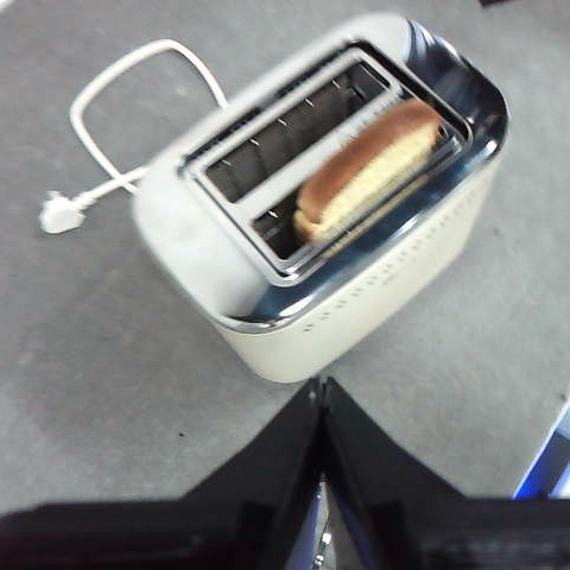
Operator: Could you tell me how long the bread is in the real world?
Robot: 4.4 inches
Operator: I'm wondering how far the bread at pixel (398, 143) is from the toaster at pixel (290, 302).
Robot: 4.4 inches
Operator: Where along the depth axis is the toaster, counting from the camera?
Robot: 12.6 inches
